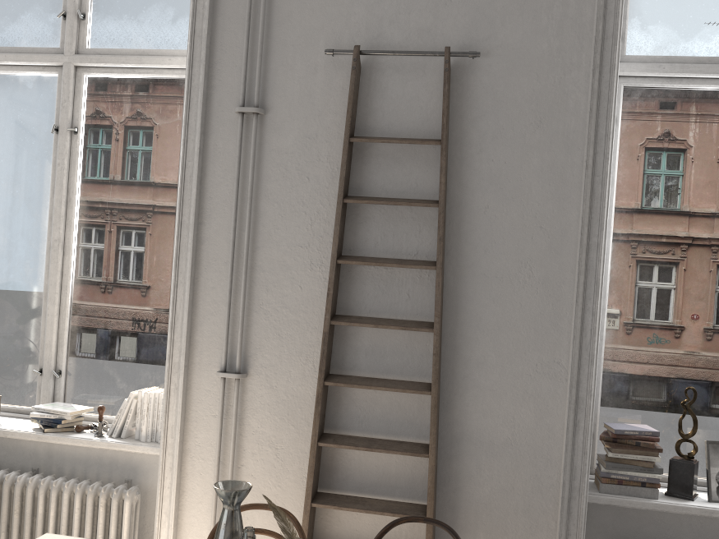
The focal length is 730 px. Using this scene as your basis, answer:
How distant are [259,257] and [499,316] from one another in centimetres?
107

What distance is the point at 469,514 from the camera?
3.01 meters

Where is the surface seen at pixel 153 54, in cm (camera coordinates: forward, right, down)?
(389, -108, -112)

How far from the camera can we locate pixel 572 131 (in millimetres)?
2975

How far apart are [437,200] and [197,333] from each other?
1216 millimetres

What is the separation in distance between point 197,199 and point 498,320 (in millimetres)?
1419

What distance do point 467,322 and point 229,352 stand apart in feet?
3.46

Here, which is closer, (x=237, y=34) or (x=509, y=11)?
(x=509, y=11)

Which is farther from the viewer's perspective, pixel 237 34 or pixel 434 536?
pixel 237 34

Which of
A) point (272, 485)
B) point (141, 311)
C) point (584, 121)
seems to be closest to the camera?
point (584, 121)

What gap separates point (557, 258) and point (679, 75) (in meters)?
1.14

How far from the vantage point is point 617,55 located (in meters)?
2.94

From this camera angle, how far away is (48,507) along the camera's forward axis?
3547 millimetres

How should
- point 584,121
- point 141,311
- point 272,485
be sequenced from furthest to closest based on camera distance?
point 141,311 > point 272,485 > point 584,121

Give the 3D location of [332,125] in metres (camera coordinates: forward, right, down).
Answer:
(3.18, -0.12, -0.62)

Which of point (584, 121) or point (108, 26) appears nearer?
point (584, 121)

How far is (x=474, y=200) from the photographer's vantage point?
10.00 ft

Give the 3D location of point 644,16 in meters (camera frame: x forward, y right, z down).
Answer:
(3.42, 1.34, -1.19)

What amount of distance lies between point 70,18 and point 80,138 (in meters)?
0.63

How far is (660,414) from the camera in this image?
3349mm

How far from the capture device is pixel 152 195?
3.89 meters

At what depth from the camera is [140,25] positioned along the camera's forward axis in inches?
155

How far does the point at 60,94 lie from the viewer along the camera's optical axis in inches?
157
